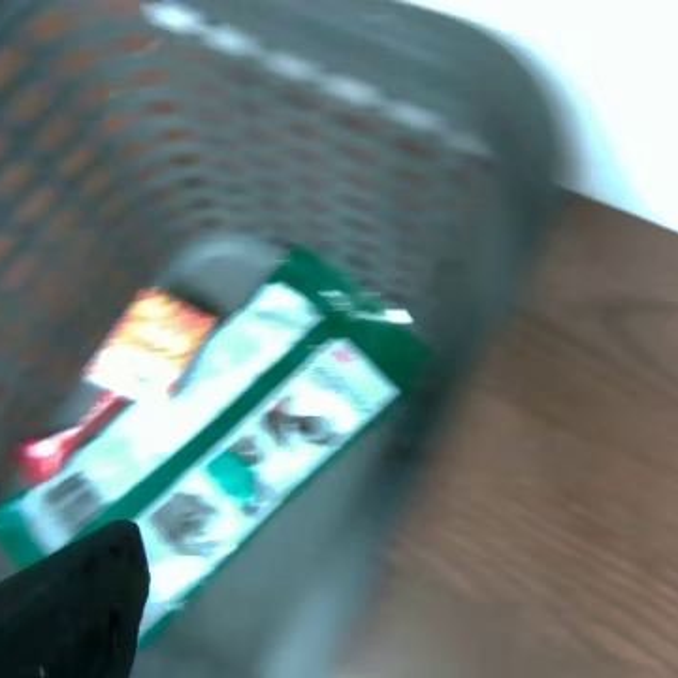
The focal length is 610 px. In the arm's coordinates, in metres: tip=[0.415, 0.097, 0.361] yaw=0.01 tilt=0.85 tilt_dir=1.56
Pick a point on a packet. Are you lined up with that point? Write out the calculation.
Packet: at (53, 511)
Where the gripper would land if lowered straight down: (397, 584)
Offset right in the picture ≈ -0.234 m
Offset up in the picture ≈ 0.042 m
Picture right, in the arm's axes = (cos(yaw), sin(yaw)) = (cos(0.01), sin(0.01)) = (1.000, 0.010)
Picture up, in the arm's axes = (-sin(yaw), cos(yaw)) = (-0.010, 1.000)
Move = offset right × picture right + offset up × picture up = -0.234 × (1.000, 0.010) + 0.042 × (-0.010, 1.000) = (-0.234, 0.040) m
Goal = tip + move = (0.415, 0.097) + (-0.234, 0.040) = (0.181, 0.137) m
Length of the move = √((-0.234)² + 0.040²) = 0.237 m
Lined up (within 0.02 m)? 0.237 ≥ 0.02, so no
